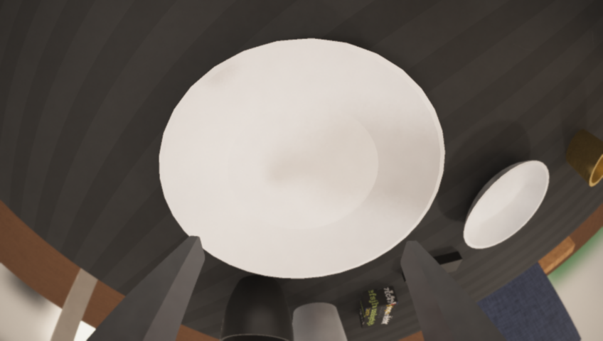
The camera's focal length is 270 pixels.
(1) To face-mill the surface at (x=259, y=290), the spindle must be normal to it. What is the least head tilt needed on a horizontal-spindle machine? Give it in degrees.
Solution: 13 deg
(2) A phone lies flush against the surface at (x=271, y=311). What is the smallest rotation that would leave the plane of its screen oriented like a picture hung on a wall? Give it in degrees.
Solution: 6 deg
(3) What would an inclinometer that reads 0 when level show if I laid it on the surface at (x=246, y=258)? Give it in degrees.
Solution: 33 deg
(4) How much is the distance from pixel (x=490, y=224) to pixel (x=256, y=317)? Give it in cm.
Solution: 23.8 centimetres
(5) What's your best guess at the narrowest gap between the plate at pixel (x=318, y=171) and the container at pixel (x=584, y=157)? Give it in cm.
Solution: 19.0 centimetres
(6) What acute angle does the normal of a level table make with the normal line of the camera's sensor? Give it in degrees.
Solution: 35 deg
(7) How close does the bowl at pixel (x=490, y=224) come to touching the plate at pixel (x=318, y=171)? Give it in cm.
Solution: 4.9 centimetres
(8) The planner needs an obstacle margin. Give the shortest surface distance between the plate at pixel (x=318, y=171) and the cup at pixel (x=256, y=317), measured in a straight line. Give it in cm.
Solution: 2.9 centimetres
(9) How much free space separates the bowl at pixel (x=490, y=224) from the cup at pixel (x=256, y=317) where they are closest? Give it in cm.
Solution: 17.0 centimetres
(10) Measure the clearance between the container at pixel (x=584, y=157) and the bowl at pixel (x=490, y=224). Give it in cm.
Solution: 5.3 centimetres
